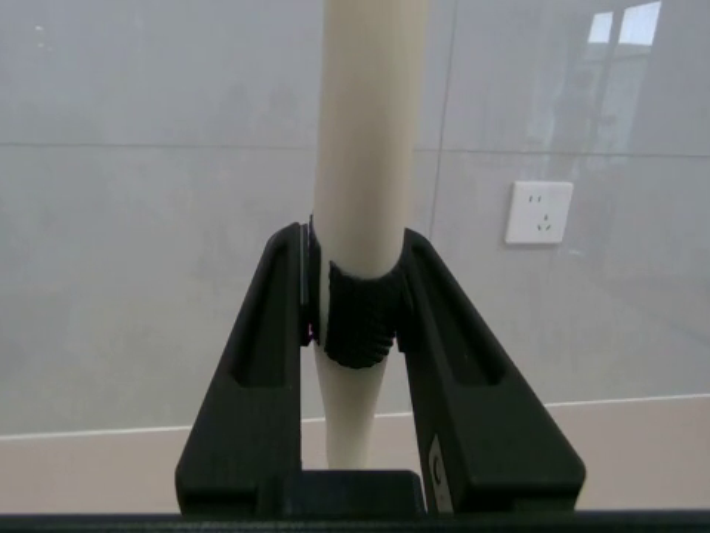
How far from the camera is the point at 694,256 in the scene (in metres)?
0.789

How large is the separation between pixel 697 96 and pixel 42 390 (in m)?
0.952

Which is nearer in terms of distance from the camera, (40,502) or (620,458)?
(40,502)

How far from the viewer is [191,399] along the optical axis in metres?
0.642

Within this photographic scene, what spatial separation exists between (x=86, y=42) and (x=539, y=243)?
0.617m

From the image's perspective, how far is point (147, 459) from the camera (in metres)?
0.589

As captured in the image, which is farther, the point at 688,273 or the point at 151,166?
the point at 688,273

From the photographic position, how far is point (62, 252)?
553 millimetres

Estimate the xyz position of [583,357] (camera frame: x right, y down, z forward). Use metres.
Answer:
(0.356, 0.145, 0.793)

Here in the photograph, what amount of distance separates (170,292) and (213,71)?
0.269m

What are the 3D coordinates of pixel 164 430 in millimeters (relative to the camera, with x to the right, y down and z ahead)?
(-262, 225, 643)

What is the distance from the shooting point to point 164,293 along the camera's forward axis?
0.596 m

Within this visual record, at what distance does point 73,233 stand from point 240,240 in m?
0.196

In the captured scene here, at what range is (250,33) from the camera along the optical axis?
533mm

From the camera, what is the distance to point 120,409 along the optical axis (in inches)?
24.54

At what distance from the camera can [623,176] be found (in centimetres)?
71.1

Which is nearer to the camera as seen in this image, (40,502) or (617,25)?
(40,502)

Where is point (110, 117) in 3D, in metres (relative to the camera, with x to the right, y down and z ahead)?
(-0.273, -0.165, 0.524)

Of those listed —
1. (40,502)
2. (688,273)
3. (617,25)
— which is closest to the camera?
(40,502)

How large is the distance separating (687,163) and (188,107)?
68.5 cm

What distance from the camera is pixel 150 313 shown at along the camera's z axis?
1.965 feet

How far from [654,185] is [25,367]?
0.887m

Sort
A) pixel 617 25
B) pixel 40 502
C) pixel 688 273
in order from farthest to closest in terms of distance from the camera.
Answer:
1. pixel 688 273
2. pixel 617 25
3. pixel 40 502
